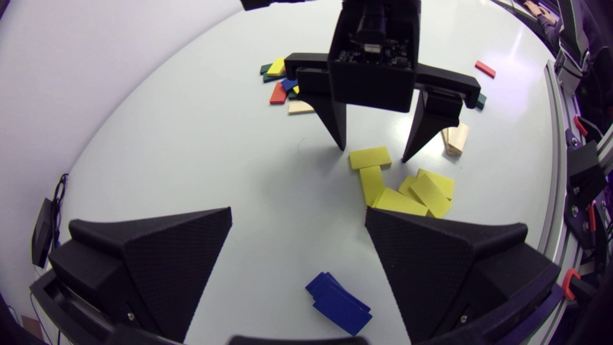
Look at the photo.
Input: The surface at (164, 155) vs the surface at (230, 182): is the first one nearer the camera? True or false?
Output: False
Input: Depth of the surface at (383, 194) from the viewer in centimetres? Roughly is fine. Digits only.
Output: 17
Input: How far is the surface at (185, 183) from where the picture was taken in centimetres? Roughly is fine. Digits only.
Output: 26
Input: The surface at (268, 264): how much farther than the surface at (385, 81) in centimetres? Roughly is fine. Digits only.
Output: 10
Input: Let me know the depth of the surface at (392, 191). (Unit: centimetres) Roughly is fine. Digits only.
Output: 17
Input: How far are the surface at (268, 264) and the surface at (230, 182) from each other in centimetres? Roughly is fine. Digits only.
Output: 10
